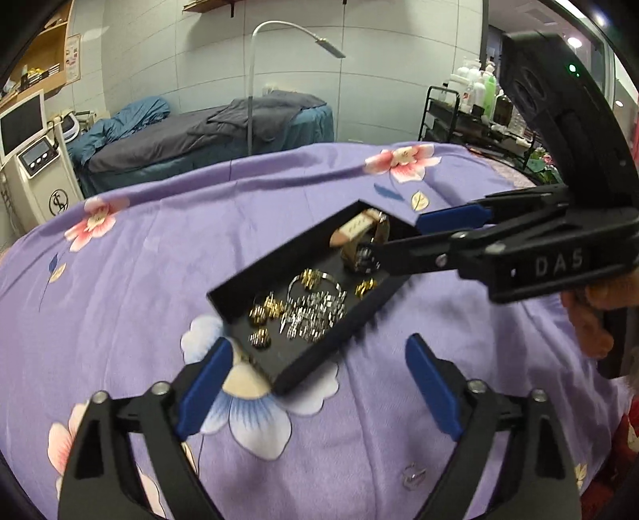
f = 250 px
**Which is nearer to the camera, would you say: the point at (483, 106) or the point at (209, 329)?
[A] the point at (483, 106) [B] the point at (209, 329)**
B

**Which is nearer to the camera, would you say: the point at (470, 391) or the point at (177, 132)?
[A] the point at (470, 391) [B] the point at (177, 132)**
A

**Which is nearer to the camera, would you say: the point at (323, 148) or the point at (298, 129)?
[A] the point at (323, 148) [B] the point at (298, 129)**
A

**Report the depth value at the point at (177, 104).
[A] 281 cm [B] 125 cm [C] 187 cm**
B

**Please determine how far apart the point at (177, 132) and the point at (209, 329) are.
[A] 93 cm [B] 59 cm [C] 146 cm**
A

